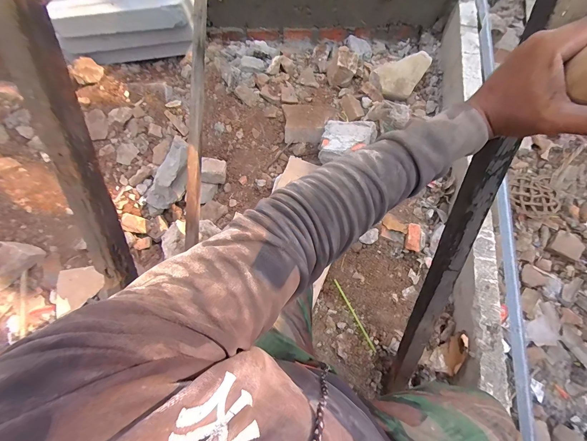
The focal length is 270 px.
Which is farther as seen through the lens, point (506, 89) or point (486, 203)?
point (486, 203)

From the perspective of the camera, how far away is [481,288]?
0.796m

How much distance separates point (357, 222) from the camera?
1.033 ft

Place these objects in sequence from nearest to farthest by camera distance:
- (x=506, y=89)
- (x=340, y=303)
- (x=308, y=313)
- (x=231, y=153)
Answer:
(x=506, y=89)
(x=308, y=313)
(x=340, y=303)
(x=231, y=153)

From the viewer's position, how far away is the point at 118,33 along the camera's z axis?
44.95 inches

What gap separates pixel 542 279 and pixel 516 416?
0.555 metres

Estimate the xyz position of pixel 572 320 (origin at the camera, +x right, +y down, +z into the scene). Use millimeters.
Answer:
(1128, 403, 1101)

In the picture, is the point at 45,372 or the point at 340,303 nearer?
the point at 45,372

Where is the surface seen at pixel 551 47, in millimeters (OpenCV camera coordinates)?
(242, -162, 254)

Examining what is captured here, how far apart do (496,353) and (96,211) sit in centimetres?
100.9

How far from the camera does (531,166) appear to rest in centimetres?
132.4

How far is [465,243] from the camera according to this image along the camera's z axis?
508 millimetres

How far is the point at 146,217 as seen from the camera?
1.032 meters

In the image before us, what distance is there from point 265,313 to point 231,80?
1.281m

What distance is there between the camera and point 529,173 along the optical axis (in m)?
1.310

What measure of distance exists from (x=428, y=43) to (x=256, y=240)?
1642mm

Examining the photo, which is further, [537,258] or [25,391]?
[537,258]

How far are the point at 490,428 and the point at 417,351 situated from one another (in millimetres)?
195

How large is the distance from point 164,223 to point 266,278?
0.923 metres

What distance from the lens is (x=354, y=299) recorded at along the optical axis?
0.906 meters

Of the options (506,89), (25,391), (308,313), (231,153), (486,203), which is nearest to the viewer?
(25,391)

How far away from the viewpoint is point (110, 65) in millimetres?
1278

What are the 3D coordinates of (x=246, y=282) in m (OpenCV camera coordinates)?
(-0.042, 0.056, 0.243)
